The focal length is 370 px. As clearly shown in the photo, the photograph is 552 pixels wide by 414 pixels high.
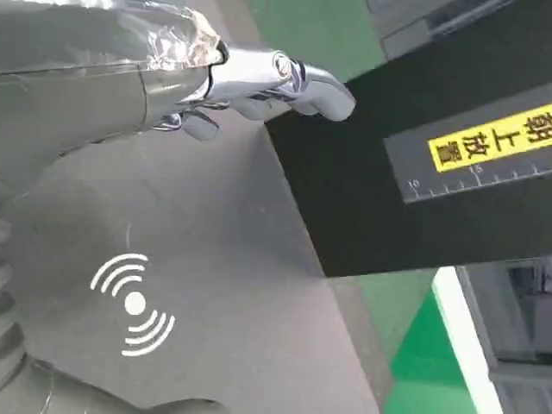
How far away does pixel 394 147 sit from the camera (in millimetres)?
236

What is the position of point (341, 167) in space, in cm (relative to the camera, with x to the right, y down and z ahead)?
(4.6, -2.8, 26.3)

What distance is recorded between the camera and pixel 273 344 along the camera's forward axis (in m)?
0.250

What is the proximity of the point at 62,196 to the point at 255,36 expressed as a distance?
0.218 meters

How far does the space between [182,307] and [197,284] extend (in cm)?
1.7

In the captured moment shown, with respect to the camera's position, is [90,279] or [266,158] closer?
[90,279]

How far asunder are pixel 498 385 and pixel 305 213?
250.9cm

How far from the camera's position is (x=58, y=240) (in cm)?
16.0

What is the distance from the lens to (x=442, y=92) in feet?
0.690

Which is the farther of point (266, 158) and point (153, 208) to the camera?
point (266, 158)

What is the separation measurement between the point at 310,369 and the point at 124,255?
0.545 ft

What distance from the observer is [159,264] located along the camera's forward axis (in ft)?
0.648

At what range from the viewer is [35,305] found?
148 mm

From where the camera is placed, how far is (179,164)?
0.220 m

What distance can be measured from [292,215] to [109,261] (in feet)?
0.498

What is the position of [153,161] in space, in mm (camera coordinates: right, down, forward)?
(-69, -26, 207)

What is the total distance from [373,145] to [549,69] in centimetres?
9.7

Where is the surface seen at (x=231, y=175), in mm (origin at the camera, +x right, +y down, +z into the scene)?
(-31, -22, 252)

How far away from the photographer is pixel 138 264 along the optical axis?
187mm

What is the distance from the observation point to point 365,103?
0.238 meters

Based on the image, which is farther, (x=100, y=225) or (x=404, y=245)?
(x=404, y=245)
